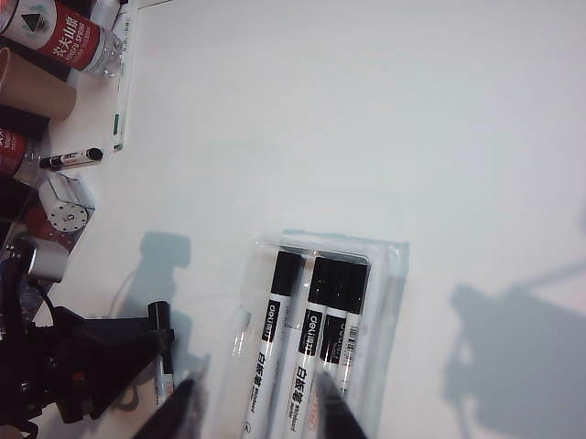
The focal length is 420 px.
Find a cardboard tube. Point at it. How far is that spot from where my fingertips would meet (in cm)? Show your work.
Where the fingertips would meet: at (259, 380), depth ≈ 9.6 cm
Cardboard tube: at (29, 89), depth ≈ 55.5 cm
Forward = object depth - fingertip depth = 55.5 - 9.6 = 45.9 cm
Right of the fingertips ≈ -34.8 cm
Down from the fingertips ≈ -20.9 cm
Total distance = √(forward² + right² + down²) = √(45.9² + (-34.8)² + (-20.9)²) = 61.3 cm
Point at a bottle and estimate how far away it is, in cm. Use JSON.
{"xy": [46, 26], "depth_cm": 47.1}
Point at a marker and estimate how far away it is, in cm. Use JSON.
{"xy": [287, 265], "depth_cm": 29.7}
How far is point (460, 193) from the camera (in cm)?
25.2
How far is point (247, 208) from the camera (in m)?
0.353
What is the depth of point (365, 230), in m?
0.283
